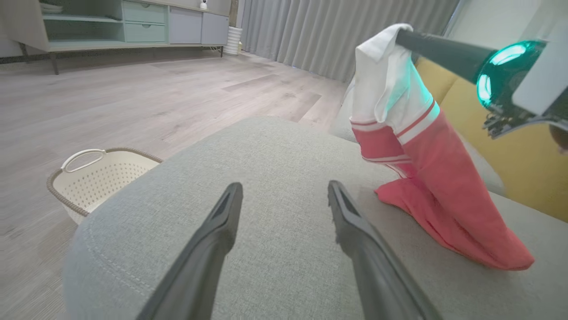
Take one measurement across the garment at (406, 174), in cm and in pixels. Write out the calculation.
Physical size ≈ 13.7 cm
Endpoints: (375, 191), (464, 144)
Size in pixels = √((464 − 375)² + (191 − 144)²) = 101 px
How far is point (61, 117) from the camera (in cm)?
95.1
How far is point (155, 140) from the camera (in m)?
0.988
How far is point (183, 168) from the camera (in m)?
0.322
